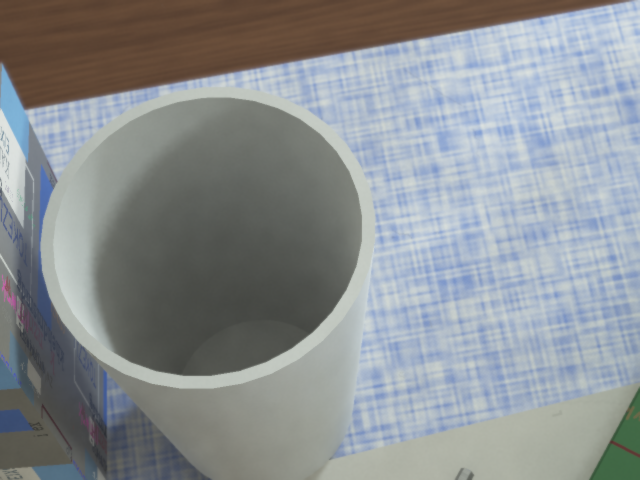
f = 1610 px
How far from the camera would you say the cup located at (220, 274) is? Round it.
Approximately 18 inches
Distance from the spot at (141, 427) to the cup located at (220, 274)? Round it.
Approximately 2 inches
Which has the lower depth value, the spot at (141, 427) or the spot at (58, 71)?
The spot at (141, 427)
